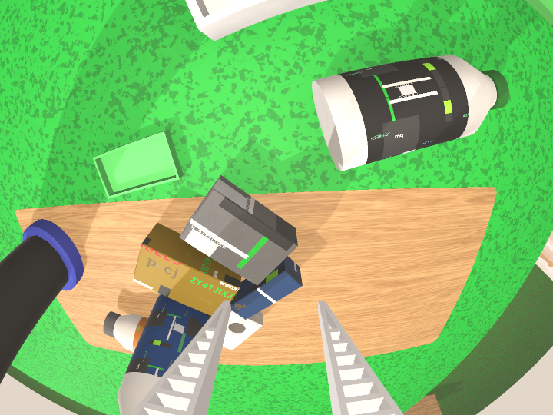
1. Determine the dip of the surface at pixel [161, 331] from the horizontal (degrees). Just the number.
90
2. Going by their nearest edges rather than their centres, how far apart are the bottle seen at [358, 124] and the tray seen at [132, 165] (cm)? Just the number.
10.7
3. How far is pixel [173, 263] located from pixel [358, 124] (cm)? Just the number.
16.3
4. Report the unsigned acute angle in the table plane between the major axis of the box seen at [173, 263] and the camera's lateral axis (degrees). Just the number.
29
